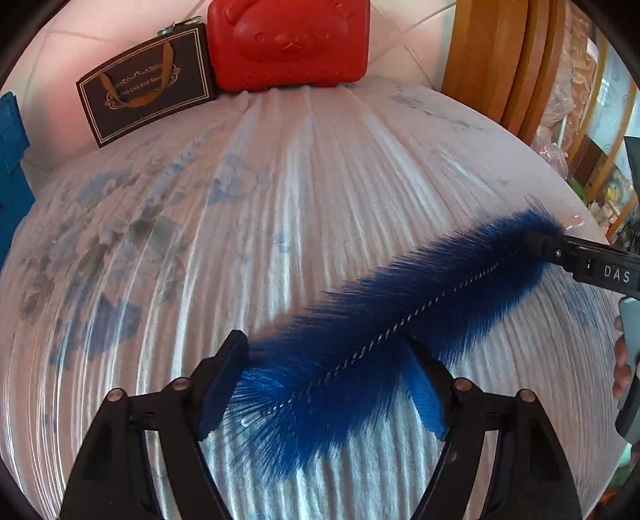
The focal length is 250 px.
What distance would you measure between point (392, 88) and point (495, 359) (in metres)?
0.556

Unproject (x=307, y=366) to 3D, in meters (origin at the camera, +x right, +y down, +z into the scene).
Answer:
(-0.006, 0.050, 0.121)

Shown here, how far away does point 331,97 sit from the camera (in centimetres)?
36.0

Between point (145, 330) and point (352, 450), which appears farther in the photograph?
point (145, 330)

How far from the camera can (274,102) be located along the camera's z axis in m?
0.352

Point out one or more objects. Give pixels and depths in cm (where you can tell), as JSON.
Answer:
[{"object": "long blue bristle brush", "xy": [400, 332]}, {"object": "red bear-shaped case", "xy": [288, 44]}, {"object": "dark gift box", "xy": [148, 100], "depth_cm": 31.7}, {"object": "blue crate", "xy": [12, 168]}]

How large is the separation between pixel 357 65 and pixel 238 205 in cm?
40.0

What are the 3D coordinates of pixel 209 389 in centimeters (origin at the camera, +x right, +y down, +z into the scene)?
(-3.7, 4.1, 7.0)

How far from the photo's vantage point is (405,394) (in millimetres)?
117

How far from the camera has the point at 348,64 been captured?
351 mm

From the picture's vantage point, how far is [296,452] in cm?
10.0

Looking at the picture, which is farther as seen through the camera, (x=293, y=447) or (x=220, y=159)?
(x=220, y=159)

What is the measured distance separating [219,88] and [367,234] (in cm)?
48.9

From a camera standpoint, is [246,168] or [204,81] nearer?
[246,168]

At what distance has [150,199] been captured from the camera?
215 mm

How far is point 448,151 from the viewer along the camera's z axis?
269 millimetres

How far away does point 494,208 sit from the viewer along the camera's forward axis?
0.202 meters

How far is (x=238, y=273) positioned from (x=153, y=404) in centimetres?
11.4
